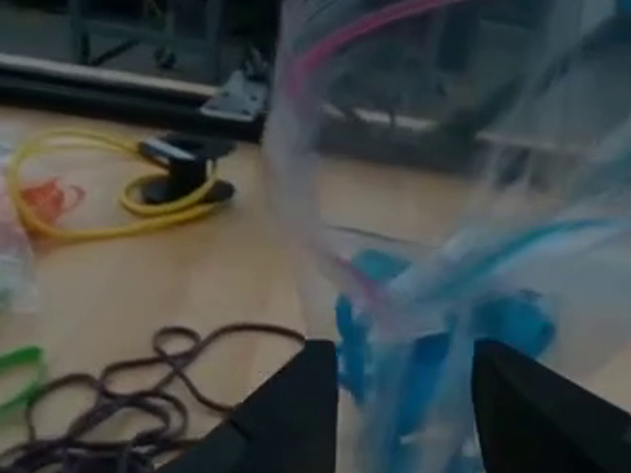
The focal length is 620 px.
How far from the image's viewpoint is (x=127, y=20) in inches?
143.62

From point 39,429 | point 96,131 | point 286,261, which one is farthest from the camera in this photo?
point 96,131

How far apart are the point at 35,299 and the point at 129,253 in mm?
73

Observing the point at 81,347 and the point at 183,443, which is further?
the point at 81,347

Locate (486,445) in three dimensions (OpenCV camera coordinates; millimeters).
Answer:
(27, 33, 96)

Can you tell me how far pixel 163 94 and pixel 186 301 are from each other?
14.01 inches

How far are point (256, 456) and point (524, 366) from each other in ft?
0.151

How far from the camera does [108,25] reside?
10.856 ft

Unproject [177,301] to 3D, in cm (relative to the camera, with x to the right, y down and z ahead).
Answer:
(-7.4, 3.6, 34.2)

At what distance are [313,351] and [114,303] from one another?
255 mm

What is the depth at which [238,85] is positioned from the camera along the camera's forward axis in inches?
26.06

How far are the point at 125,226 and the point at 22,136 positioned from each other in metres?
0.193

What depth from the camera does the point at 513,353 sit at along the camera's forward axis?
98 mm

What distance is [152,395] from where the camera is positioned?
270 millimetres

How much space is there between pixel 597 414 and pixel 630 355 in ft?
1.028

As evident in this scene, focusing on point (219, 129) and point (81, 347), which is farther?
point (219, 129)

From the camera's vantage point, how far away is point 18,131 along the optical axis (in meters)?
0.542

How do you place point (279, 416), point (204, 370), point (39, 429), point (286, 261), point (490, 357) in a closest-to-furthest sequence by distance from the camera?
point (279, 416), point (490, 357), point (39, 429), point (204, 370), point (286, 261)

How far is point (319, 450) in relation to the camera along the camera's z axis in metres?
0.081

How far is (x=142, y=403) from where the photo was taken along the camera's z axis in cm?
26.5

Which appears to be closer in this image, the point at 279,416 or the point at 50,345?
the point at 279,416

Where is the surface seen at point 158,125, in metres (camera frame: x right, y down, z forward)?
(-0.145, -0.103, 0.591)

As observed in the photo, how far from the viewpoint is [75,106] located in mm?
594
